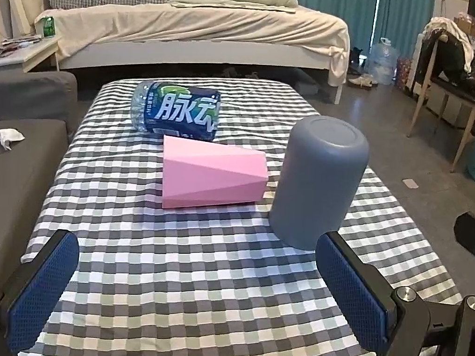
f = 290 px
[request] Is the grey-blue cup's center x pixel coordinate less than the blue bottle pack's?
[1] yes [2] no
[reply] 2
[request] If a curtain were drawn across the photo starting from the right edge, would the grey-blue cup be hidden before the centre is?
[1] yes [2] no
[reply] 1
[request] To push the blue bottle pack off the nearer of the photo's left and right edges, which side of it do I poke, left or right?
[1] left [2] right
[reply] 2
